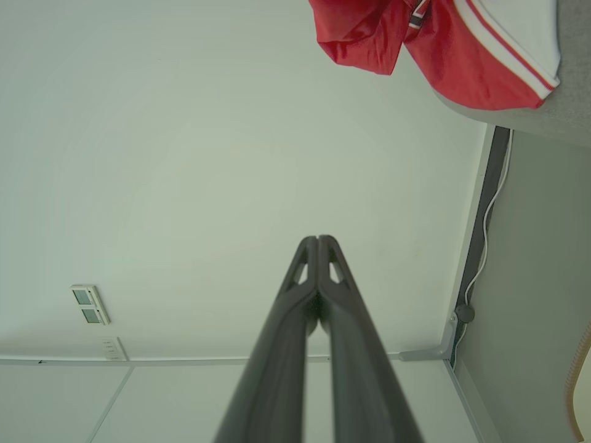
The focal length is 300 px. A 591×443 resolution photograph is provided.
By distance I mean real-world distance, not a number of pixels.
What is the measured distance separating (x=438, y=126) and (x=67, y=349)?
136.1 cm

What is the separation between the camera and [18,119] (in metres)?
0.692

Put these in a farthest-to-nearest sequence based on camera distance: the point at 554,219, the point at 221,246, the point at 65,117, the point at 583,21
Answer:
1. the point at 221,246
2. the point at 65,117
3. the point at 554,219
4. the point at 583,21

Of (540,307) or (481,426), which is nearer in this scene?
(540,307)

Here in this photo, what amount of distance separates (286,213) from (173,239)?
1.094ft

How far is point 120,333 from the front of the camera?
1.020m

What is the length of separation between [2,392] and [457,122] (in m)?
1.539

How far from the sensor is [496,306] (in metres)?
0.752

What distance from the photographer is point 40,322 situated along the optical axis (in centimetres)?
97.6

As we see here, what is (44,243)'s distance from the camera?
2.773ft

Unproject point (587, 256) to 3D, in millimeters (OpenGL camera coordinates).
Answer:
(507, -61, -486)

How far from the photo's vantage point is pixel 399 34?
0.251 metres

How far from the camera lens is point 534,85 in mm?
193

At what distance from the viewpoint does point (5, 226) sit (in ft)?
2.670

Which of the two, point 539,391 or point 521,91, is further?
point 539,391

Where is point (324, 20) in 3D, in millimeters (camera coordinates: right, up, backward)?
(26, 174, -256)

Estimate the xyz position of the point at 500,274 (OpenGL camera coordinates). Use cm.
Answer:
(51.3, -13.4, -72.7)

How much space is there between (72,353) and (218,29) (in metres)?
1.120

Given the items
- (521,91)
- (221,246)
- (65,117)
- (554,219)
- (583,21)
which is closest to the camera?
(583,21)

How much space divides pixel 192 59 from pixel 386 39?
54.6cm

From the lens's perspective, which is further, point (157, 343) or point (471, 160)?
point (157, 343)

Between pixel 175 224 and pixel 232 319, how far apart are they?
1.251 ft

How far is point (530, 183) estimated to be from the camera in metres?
0.605
